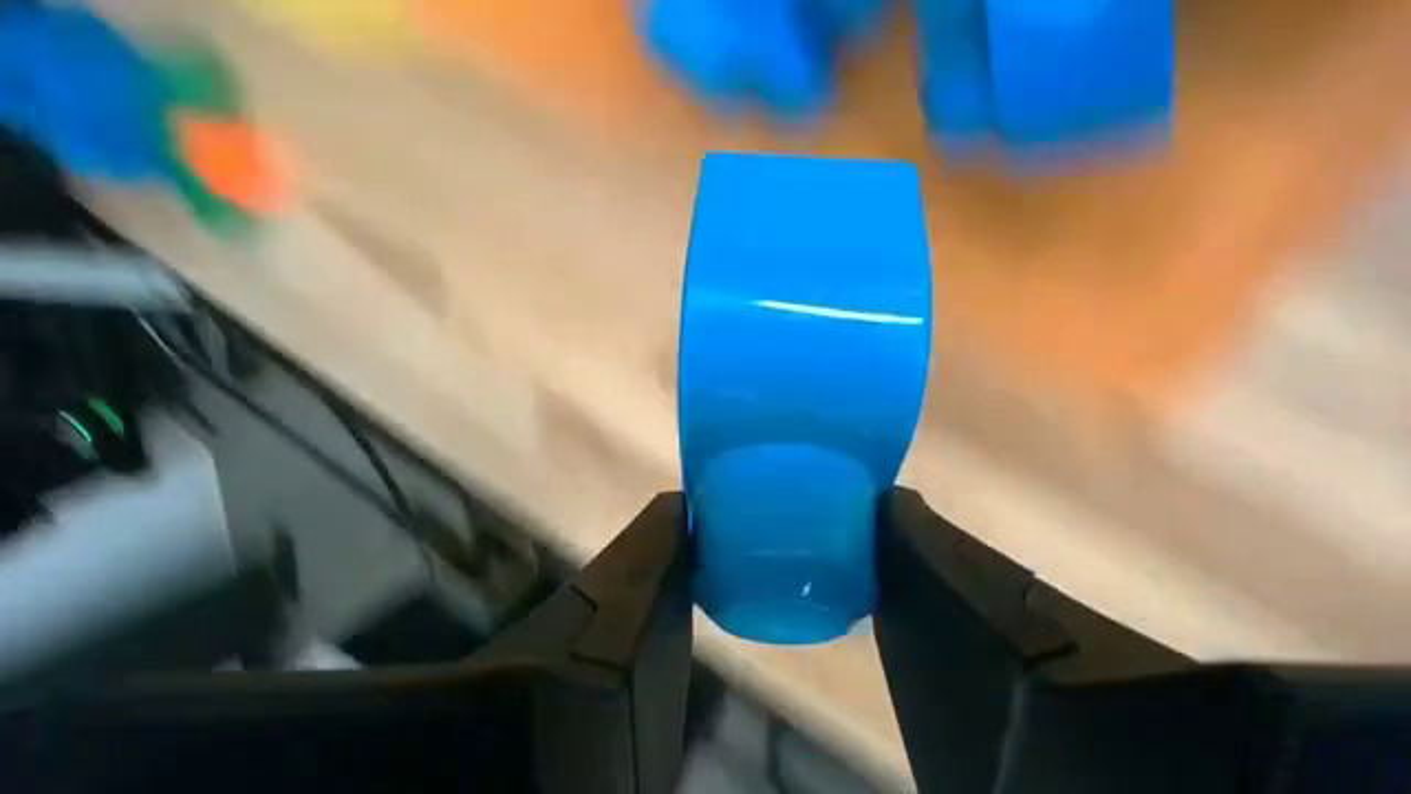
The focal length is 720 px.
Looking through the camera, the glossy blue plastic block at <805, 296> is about 3 in away.
